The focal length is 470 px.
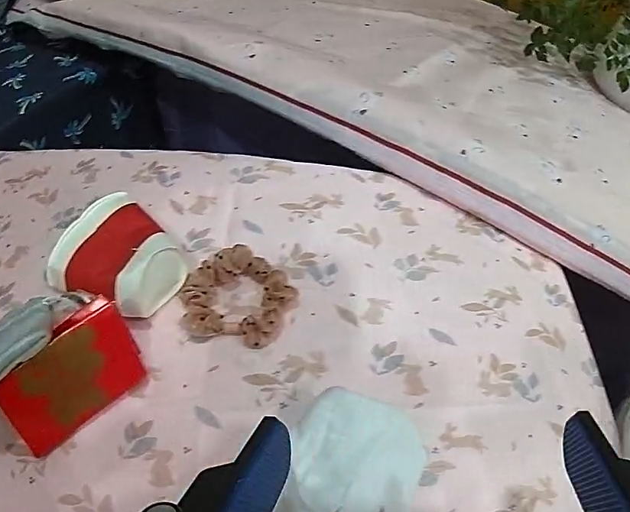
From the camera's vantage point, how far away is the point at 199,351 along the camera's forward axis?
28.6 cm

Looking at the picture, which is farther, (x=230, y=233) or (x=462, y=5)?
(x=462, y=5)

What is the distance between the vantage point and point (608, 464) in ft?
0.253

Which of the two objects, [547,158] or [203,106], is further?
[203,106]

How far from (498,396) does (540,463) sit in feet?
0.172

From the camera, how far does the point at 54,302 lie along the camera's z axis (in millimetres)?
282

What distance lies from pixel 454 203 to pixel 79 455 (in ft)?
1.158

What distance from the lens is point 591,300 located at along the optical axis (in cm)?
37.5

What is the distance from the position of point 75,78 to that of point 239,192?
1.304ft

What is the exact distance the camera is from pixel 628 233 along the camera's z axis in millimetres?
360

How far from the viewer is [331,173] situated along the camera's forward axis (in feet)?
1.370

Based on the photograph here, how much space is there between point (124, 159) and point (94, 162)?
31 mm

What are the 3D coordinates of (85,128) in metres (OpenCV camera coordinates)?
(-0.352, -0.191, 0.629)

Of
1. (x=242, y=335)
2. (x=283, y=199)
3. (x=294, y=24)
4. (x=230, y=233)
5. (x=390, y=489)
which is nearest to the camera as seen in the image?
(x=390, y=489)

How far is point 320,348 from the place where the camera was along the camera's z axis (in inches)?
11.61

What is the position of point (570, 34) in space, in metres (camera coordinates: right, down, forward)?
(0.334, -0.320, 0.532)

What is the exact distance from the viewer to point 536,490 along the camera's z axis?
231mm

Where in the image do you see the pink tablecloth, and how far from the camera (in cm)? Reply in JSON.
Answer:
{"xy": [422, 270], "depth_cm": 34.9}
